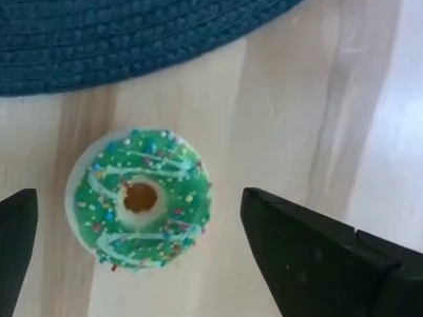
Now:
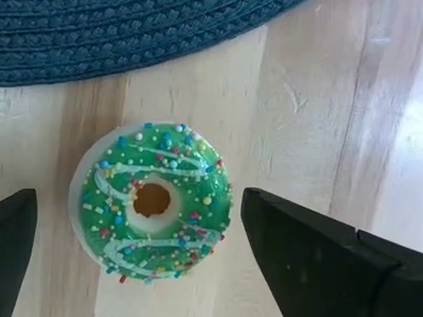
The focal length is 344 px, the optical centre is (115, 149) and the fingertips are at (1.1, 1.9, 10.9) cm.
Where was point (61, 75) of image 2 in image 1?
[58, 86]
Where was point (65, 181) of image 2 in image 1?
[63, 181]
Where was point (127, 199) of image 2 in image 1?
[117, 197]
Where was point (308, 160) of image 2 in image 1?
[284, 160]
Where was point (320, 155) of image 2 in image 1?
[295, 155]
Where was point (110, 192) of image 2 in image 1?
[101, 191]
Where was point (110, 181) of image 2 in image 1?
[101, 182]
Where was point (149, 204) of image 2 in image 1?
[137, 202]
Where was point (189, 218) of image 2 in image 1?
[173, 214]
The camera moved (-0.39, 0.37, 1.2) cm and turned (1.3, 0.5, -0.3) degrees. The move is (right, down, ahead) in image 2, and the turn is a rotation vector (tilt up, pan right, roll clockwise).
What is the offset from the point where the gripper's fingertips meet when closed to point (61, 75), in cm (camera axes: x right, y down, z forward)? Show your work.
Match in image 1: (58, 86)
Lens distortion: small
Without the rotation = (58, 86) rotated by (-1.3, -0.5, 0.3) degrees = (55, 94)
Disparity in y = 94 - 75 = 19 px
Pixels from centre = 94 - 149 = -55 px
Depth = (focal length × move down - pixels from centre × move ahead) / disparity = (344 × 0.37 - (-55) × 1.2) / 19 = (127.28 - (-66)) / 19 = 193.28 / 19 = 10.2 cm
Right of the camera = (x - centre x) × depth / focal length = (61 - 115) × 10.2 / 344 = -1.6 cm
Down from the camera = (y - centre y) × depth / focal length = (75 - 149) × 10.2 / 344 = -2.2 cm
Offset = (right, down, depth) - fingertips = (-1.6, -2.2, 10.2) - (1.1, 1.9, 10.9) = (-2.7, -4.1, -0.7) cm
Between the fingers? no
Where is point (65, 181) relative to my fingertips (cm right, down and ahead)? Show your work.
Match in image 1: (63, 181)
Lens distortion: small
Without the rotation = (63, 181) rotated by (-1.3, -0.5, 0.3) degrees = (60, 189)
Disparity in y = 189 - 181 = 8 px, too small to triangulate
Depth by eye ≈ 11.3 cm
Right of the camera = (x - centre x) × depth / focal length = (65 - 115) × 11.3 / 344 = -1.6 cm
Down from the camera = (y - centre y) × depth / focal length = (181 - 149) × 11.3 / 344 = 1.1 cm
Offset = (right, down, depth) - fingertips = (-1.6, 1.1, 11.3) - (1.1, 1.9, 10.9) = (-2.7, -0.8, 0.4) cm
Between the fingers? maybe
